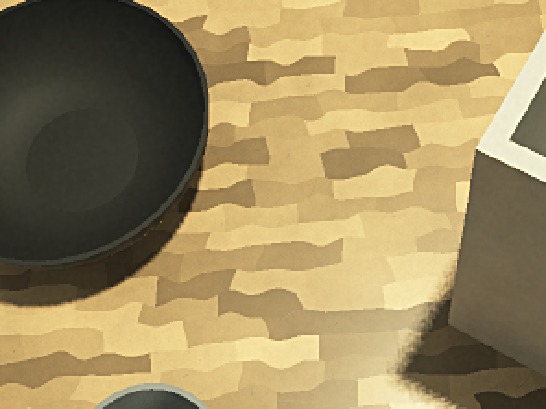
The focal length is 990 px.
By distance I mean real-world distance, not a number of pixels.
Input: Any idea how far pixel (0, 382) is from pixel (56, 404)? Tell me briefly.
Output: Around 0.036m, point to point.
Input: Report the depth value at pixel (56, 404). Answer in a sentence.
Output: The camera is 0.560m from pixel (56, 404).
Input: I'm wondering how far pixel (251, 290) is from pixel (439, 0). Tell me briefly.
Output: Estimated: 0.228m.
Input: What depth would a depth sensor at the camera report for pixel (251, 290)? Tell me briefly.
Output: Roughly 0.573m.
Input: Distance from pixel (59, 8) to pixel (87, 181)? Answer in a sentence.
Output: They're about 0.109m apart.
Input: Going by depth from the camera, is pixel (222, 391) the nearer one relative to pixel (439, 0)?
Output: Yes.
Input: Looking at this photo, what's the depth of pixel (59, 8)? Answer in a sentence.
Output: Its depth is about 0.612m.
